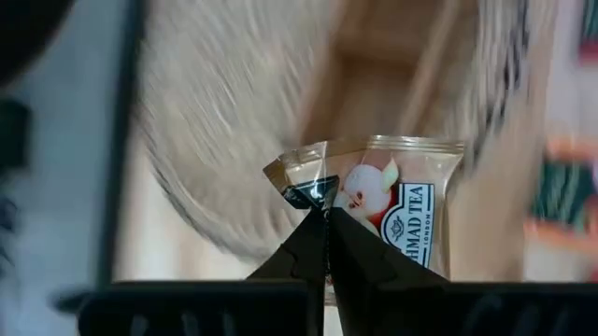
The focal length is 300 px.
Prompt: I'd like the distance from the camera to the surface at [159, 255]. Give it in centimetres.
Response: I'd say 33.8cm.

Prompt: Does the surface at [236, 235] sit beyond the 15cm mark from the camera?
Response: Yes

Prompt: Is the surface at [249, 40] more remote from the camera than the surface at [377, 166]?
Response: Yes

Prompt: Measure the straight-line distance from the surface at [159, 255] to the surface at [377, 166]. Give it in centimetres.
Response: About 31.1cm apart.

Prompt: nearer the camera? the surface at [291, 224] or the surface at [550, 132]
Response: The surface at [550, 132] is the nearer one.

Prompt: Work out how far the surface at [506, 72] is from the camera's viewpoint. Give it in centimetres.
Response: Estimated at 20.1cm.

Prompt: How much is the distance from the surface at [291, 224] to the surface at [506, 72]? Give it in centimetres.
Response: I get 19.6cm.

